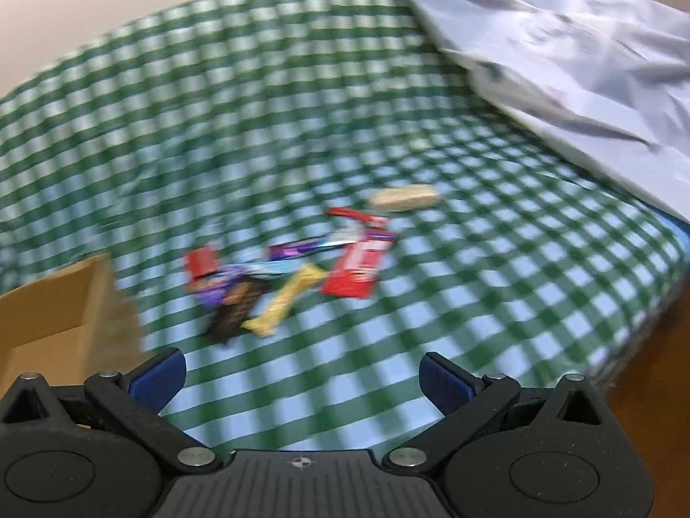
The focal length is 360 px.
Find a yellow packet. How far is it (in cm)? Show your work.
Location: (310, 274)
Endpoints: (254, 332), (321, 268)
Apparent span = √((321 - 254)² + (332 - 268)²) = 93 px
Physical span ≈ 12.1 cm
Distance from the camera = focal length × physical span / apparent span = 360 × 12.1 / 93 = 46.8 cm
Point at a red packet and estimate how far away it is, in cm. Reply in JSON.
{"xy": [353, 277], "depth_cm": 46.6}
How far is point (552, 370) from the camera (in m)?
0.29
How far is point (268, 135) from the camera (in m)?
0.66
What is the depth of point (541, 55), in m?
0.59
